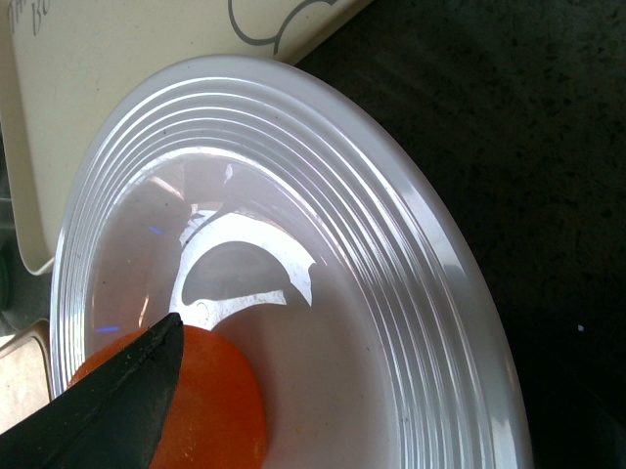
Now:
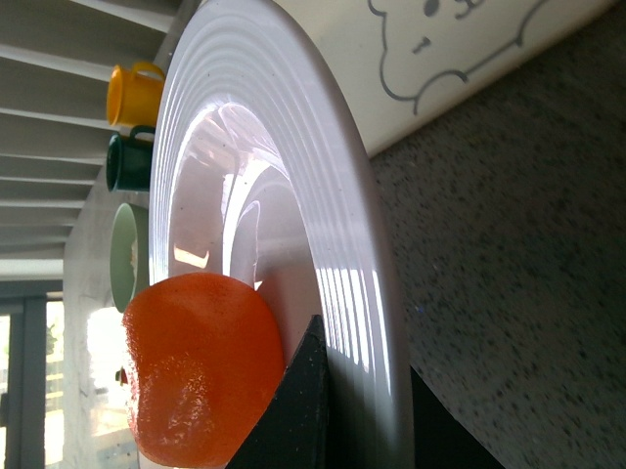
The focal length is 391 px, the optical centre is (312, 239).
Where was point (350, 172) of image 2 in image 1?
moved
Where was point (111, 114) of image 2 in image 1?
out of view
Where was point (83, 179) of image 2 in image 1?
out of view
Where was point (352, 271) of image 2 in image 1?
moved
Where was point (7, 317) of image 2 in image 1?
out of view
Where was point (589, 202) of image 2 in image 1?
[513, 165]
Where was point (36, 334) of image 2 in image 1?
out of view
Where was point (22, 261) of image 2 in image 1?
out of view
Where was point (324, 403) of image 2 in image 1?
on the gripper
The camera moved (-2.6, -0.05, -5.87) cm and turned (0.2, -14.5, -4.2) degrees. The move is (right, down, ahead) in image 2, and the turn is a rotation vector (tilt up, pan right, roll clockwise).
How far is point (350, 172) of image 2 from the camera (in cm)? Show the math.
Same point in image 1: it moved, so can't triangulate
Depth by eye ≈ 6.2 cm
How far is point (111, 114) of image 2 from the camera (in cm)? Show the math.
Same point in image 1: out of view, so can't triangulate
Depth by eye ≈ 48.5 cm
